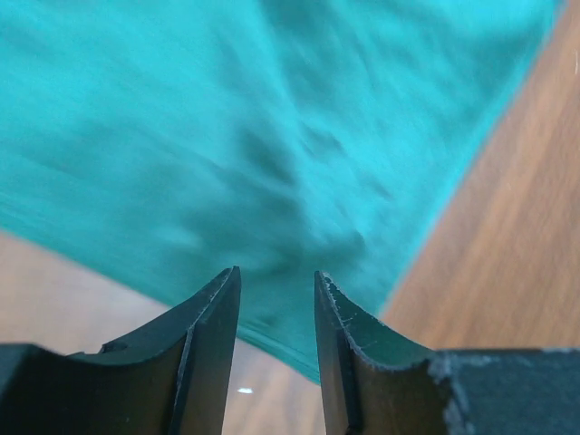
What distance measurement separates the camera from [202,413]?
0.086 m

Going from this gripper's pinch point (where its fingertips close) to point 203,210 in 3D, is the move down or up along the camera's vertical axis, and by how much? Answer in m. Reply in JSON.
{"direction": "up", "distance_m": 0.029}

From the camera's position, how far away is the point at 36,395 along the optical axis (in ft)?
0.115

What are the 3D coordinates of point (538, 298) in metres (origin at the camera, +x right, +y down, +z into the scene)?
(0.151, 0.049, 0.218)

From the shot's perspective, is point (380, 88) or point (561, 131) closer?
point (380, 88)

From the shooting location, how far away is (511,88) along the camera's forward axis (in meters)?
0.197

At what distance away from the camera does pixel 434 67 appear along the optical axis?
0.188 metres

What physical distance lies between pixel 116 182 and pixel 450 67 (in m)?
0.185

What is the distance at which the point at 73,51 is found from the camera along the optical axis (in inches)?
6.53

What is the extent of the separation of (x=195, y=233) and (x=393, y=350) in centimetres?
13.6

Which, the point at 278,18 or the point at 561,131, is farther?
the point at 561,131

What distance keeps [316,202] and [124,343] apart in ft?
0.424

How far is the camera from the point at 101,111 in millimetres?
171

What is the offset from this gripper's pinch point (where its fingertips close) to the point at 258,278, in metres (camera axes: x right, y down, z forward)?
(-0.012, 0.007, 0.043)

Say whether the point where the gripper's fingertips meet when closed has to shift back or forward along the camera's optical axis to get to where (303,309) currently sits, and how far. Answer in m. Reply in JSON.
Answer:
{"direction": "forward", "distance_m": 0.048}

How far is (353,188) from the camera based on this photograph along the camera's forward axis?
19.0 centimetres

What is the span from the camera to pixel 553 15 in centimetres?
19.5

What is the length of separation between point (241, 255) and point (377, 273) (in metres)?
0.077

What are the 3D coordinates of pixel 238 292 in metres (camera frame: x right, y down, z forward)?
(-0.023, 0.029, 0.143)

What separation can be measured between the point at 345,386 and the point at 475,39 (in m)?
0.198

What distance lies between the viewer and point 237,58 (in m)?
0.175

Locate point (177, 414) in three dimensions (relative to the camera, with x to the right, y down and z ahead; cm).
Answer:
(-2.3, 3.7, 6.7)

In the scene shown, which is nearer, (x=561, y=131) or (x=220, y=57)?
(x=220, y=57)

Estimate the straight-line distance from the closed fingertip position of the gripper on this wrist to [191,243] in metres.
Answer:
0.060

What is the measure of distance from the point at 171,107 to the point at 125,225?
0.210 ft
